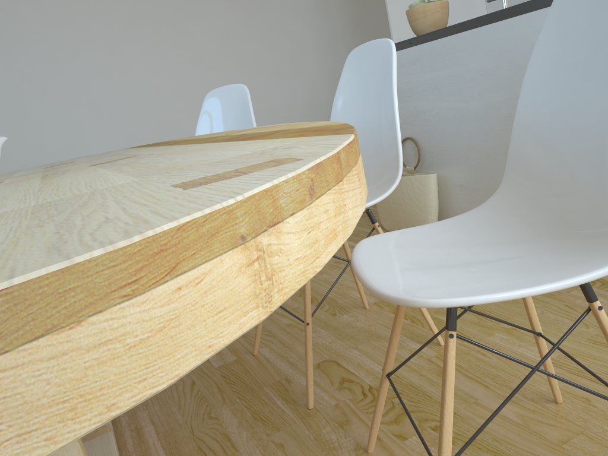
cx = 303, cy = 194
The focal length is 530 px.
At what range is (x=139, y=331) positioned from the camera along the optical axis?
217 millimetres

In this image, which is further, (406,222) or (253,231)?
(406,222)

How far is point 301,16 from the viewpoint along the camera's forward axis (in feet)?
16.5

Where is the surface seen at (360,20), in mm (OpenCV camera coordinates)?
(568, -1764, 5315)

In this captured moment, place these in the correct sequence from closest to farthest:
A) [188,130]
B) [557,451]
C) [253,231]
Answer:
[253,231] < [557,451] < [188,130]

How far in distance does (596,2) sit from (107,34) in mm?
4134

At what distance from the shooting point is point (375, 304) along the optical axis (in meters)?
1.91

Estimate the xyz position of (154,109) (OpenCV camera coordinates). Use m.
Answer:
(-1.28, -0.73, 4.49)

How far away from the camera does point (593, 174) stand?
0.86 meters

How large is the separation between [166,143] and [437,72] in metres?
1.34

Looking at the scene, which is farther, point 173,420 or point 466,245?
point 173,420

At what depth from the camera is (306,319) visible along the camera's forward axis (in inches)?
54.3

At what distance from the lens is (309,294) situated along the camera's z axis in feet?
4.56

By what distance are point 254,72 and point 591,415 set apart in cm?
421

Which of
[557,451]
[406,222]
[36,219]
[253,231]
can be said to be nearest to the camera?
[253,231]

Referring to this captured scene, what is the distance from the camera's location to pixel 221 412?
1.42 metres

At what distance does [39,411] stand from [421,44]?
242 cm

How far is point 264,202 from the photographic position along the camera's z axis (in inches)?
11.3

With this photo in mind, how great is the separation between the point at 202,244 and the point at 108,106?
14.6ft

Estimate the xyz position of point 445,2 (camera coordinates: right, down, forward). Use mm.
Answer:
(665, -906, 2469)

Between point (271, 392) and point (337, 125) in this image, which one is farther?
point (271, 392)

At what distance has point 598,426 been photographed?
1081 millimetres

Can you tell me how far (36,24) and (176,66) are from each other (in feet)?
3.62
